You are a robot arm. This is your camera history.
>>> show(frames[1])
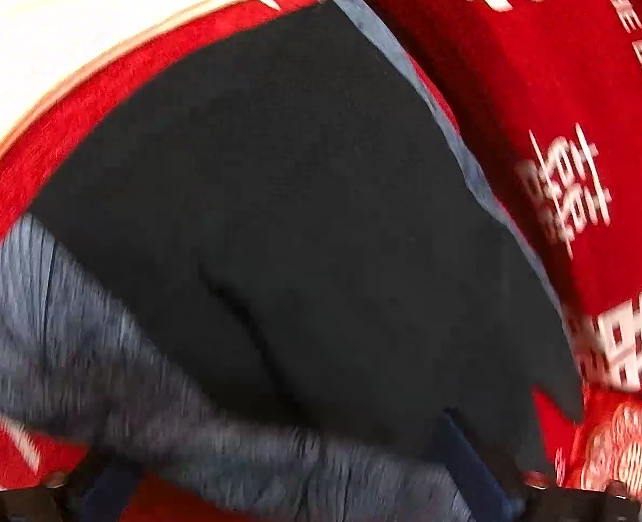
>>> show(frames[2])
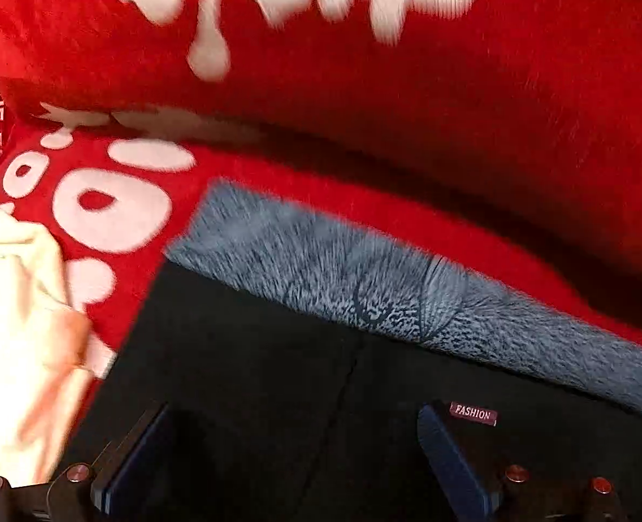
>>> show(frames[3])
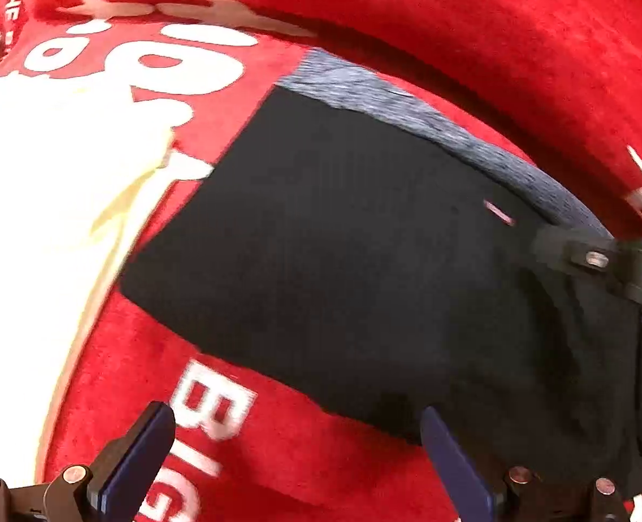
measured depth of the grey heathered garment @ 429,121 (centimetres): 17
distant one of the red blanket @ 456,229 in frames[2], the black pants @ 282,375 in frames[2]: red blanket
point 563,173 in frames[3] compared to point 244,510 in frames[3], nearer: point 244,510 in frames[3]
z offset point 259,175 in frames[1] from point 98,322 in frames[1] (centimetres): 6
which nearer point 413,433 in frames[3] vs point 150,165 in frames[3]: point 413,433 in frames[3]
